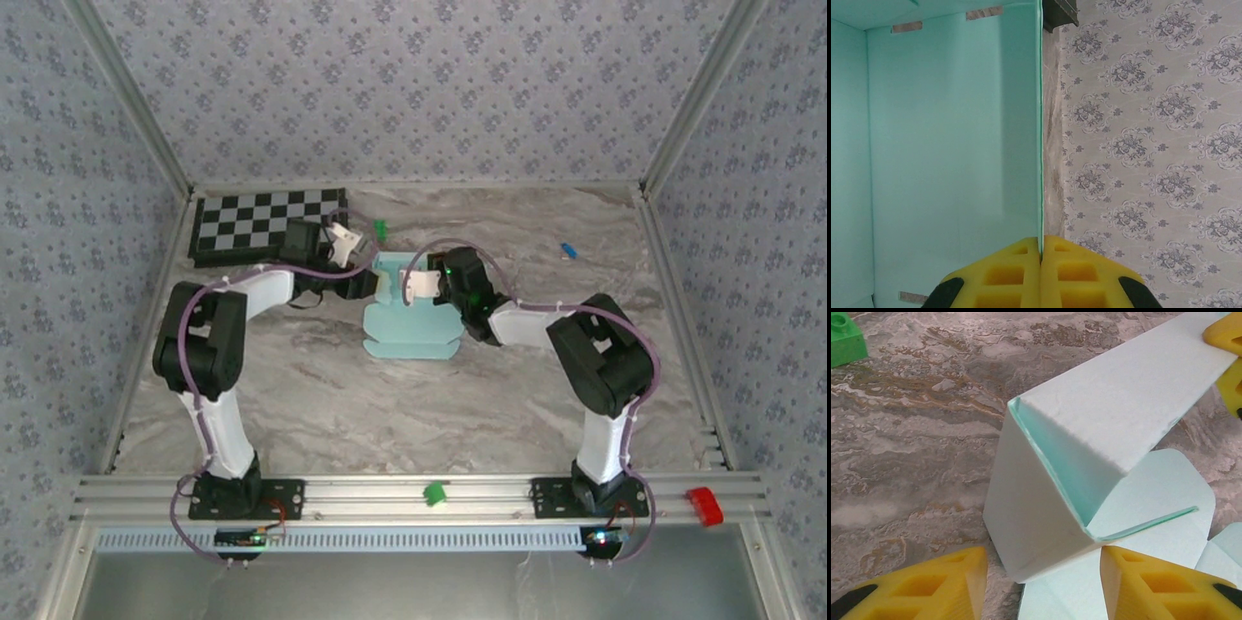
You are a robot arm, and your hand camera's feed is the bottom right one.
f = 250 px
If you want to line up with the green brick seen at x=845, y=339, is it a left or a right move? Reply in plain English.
Relative to my fingers, the green brick seen at x=845, y=339 is on my left.

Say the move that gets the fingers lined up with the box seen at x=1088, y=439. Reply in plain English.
In the plane normal to the approach direction, the tool must move to align with the box seen at x=1088, y=439 by 0.011 metres to the right and 0.050 metres up.

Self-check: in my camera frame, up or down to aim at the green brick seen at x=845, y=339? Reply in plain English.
To point right at the green brick seen at x=845, y=339, the image-frame shift for the gripper is up.

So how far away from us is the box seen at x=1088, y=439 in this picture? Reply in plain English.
The camera depth at the box seen at x=1088, y=439 is 0.064 metres.

